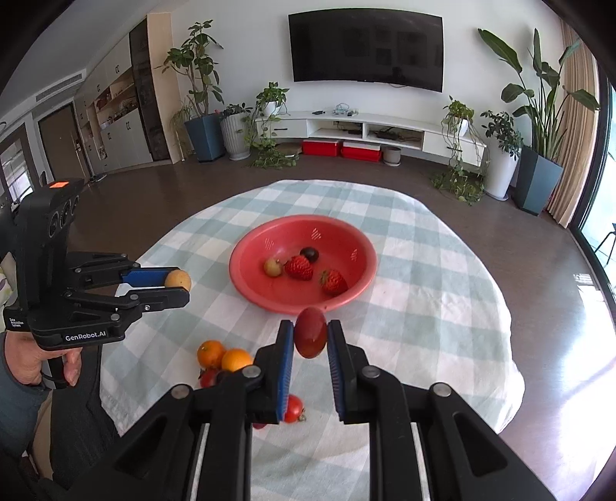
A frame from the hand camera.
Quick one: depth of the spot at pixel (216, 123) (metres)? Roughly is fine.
About 2.1 m.
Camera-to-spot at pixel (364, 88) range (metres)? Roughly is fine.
Looks like 1.6 m.
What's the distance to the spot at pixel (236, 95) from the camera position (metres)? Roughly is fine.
Approximately 2.0 m.
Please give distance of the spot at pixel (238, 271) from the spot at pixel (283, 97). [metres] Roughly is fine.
It comes to 2.2 m.
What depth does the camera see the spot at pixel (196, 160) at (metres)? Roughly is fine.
It's 2.5 m away.
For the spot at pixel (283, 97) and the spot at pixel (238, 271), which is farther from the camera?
I'd go with the spot at pixel (283, 97).
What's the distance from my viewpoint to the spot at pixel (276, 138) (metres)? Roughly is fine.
The depth is 2.1 m.
